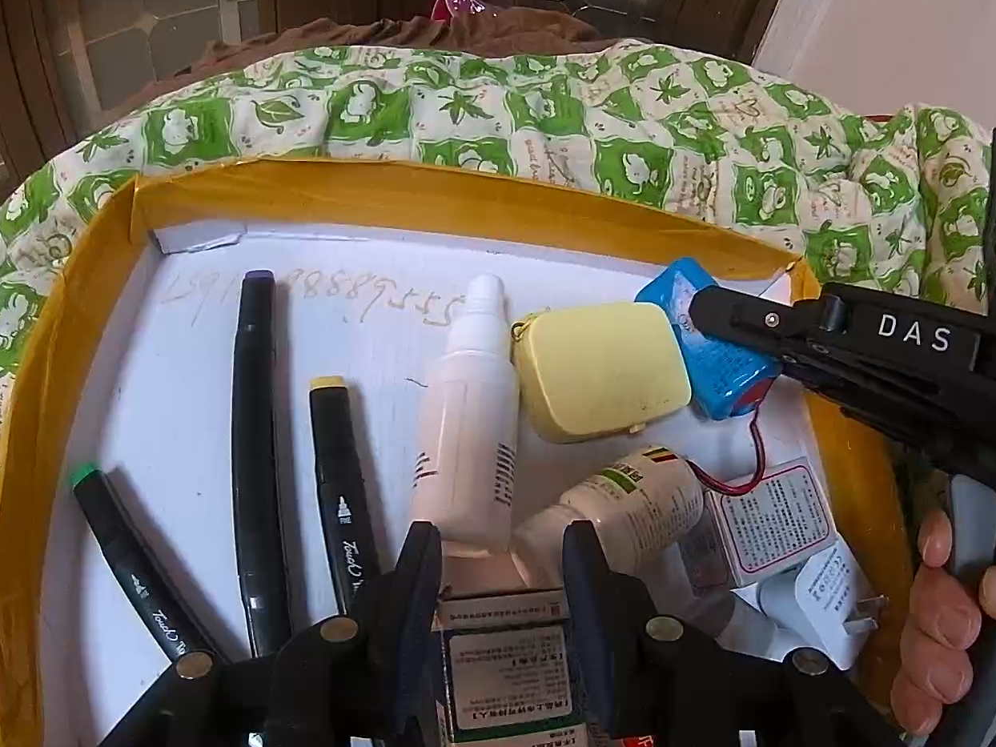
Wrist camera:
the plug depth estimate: 142 mm.
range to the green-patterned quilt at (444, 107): 202 mm.
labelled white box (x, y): (773, 524)
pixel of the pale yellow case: (600, 367)
